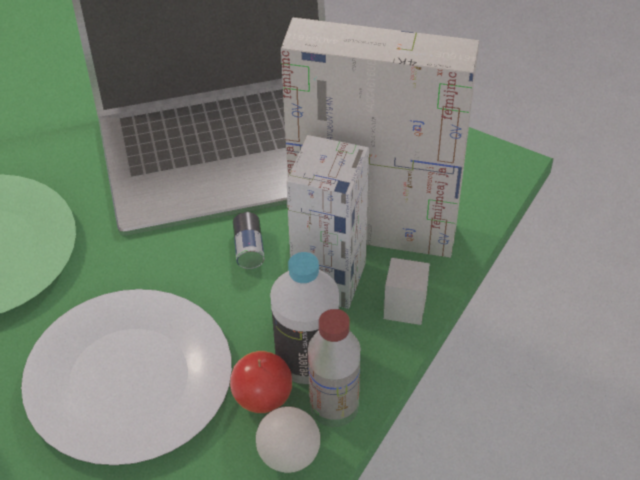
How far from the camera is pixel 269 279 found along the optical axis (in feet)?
4.070

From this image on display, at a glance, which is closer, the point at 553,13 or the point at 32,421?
the point at 32,421

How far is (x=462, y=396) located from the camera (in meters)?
2.119

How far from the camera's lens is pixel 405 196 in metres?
1.196

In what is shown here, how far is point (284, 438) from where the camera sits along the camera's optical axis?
3.386 ft

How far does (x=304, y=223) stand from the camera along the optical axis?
112.1cm

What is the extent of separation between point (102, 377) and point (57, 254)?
18.3cm

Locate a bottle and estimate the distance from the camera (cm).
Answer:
[334, 370], 103.0 cm

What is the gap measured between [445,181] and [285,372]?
0.274m

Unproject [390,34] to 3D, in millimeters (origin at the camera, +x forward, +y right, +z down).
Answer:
(1084, 72, -210)

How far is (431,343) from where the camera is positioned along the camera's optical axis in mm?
1178

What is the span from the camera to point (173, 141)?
137.6cm

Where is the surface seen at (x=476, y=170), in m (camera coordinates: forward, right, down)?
(1.353, 0.200, -0.089)

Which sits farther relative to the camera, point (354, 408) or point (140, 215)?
point (140, 215)

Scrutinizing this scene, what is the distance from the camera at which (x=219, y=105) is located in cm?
142.1

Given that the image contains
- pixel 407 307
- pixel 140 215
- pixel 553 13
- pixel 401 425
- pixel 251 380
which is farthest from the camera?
pixel 553 13

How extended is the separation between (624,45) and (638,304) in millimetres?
879

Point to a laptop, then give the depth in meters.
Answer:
(190,104), 1.424 meters

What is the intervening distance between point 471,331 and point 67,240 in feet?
3.801
